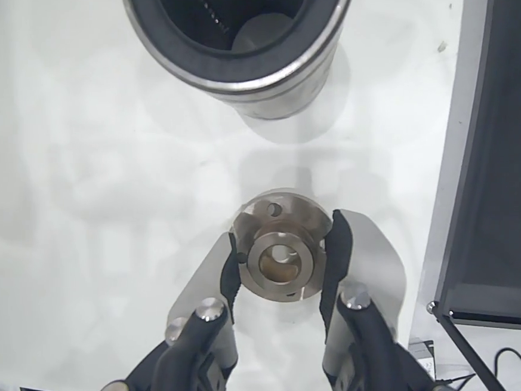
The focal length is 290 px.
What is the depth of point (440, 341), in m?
0.82
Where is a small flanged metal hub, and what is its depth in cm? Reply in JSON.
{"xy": [281, 255], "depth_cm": 11.9}
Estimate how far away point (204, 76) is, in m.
0.06
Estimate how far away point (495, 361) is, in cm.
81.9
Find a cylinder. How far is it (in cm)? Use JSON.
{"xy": [240, 24], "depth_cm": 11.6}
